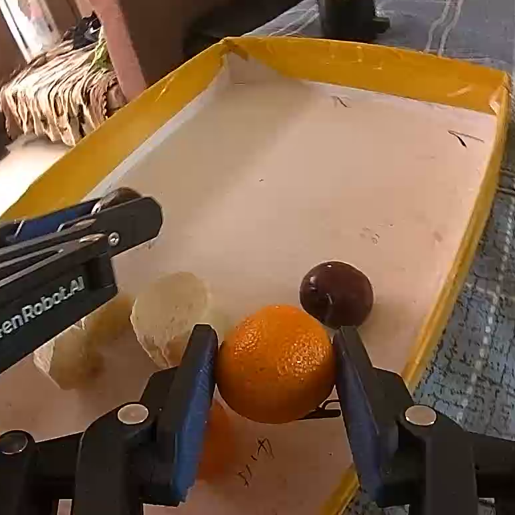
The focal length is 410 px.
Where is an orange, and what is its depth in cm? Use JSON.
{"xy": [275, 370], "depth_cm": 10.2}
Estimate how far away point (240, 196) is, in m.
0.235
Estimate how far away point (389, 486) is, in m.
0.062
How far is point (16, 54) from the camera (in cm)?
232.3
